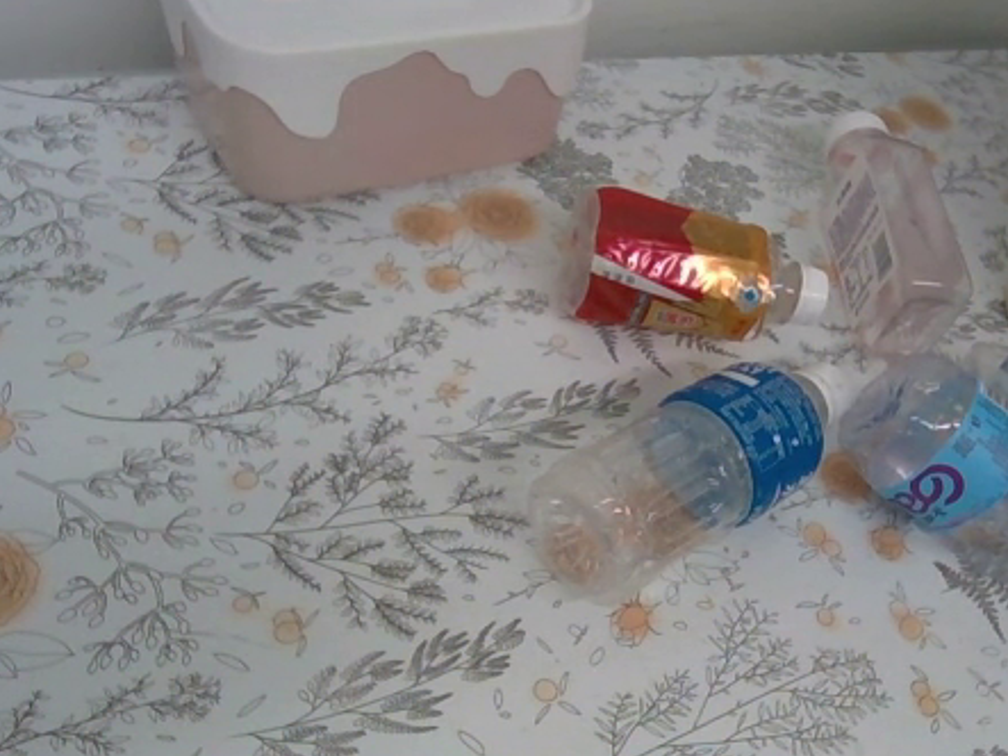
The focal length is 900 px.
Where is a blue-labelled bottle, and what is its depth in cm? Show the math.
Location: (731, 442)
Endpoints: (657, 408), (729, 526)
Size in pixels = sqrt((729 - 657)^2 + (526 - 408)^2) = 138 px
Real size ≈ 5.6 cm
Depth = focal length * real size / size in pixels = 900 * 5.6 / 138 = 36.5 cm
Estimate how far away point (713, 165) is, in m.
0.557
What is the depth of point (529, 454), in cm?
40.7
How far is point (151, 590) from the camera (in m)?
0.331
